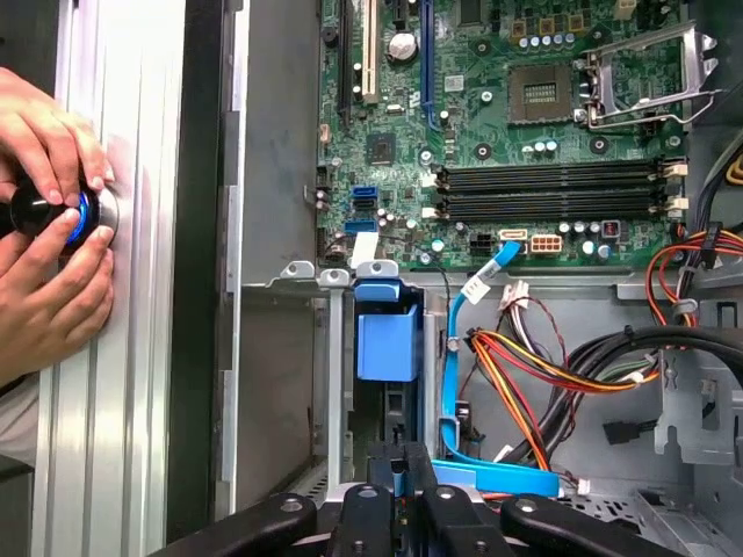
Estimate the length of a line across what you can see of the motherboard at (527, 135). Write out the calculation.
Physical size: about 24.4 cm
Endpoints: (319, 135), (683, 135)
Size in the image = 683 - 319 = 364 px
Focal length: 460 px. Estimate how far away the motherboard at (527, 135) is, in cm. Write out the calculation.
Distance from the camera = focal length * physical size / size in the image = 460 * 24.4 / 364 = 30.8 cm
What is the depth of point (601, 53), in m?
0.300
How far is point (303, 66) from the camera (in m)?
0.328
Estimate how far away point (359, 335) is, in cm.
18.5
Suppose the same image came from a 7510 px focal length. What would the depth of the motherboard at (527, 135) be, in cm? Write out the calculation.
Distance from the camera = focal length * physical size / size in the image = 7510 * 24.4 / 364 = 503.4 cm
